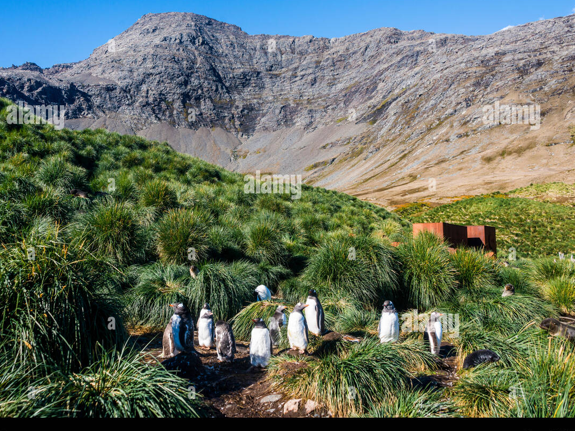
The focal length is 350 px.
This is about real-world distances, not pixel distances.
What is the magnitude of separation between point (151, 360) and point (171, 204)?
6.34m

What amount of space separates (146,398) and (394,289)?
7.42 m

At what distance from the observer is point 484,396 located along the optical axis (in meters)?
4.13

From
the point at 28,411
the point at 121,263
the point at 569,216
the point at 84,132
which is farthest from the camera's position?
the point at 569,216

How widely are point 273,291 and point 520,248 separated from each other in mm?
29558

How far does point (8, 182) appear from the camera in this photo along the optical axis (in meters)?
8.16

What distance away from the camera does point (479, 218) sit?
3936 centimetres

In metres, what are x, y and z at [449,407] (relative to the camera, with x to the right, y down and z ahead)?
(1.80, 2.14, 4.05)

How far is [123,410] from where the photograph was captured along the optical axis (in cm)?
296

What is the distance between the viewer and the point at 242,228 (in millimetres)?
10568

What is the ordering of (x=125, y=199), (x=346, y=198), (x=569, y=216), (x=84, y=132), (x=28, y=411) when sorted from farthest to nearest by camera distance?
1. (x=569, y=216)
2. (x=346, y=198)
3. (x=84, y=132)
4. (x=125, y=199)
5. (x=28, y=411)

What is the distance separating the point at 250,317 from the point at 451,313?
442 centimetres

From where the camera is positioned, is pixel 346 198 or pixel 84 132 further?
pixel 346 198

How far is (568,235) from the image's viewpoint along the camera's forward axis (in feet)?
106

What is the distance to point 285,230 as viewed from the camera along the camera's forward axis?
11416mm

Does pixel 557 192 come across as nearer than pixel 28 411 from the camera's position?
No

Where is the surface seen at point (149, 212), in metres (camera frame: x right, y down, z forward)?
(-3.75, -0.07, 9.38)

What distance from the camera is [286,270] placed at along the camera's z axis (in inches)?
373

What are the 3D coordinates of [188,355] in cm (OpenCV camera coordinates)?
(-135, 191, 477)

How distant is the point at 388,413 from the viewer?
3934 mm

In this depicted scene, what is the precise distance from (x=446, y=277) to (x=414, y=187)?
69.7m

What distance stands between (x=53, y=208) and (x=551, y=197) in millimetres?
56570
